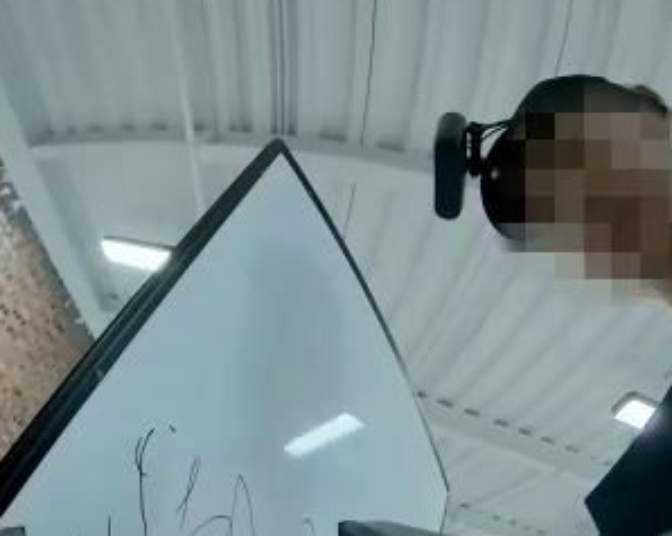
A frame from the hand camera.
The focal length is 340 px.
<question>Depth order question: does the scribbled whiteboard located at <215, 462> come after pixel <16, 291> going away from the camera?</question>
<answer>No</answer>
<question>What is the distance between pixel <39, 314> and the scribbled whiteboard located at <215, 462>, measured point to point (meters)?</question>
<answer>2.76</answer>
<question>Which has the larger distance to the camera, pixel <289, 95> or pixel <445, 224>?</question>
<answer>pixel <445, 224></answer>
<question>How far does pixel <303, 471> sit from pixel <445, 224> (meters)?</question>
<answer>1.72</answer>
<question>Who is nearer to the camera, pixel <39, 314> or pixel <181, 138>?</question>
<answer>pixel <181, 138></answer>
<question>Looking at this photo, would you say pixel <303, 471> is nearer to the camera than pixel <463, 278>?</question>
<answer>Yes</answer>
<question>I'm wondering how far pixel <463, 278> is from pixel <181, 138>. Use meters.</question>
<answer>1.71</answer>
<question>Pixel <16, 291> is how far from pixel <289, 95> (meters)?</question>
<answer>2.24</answer>
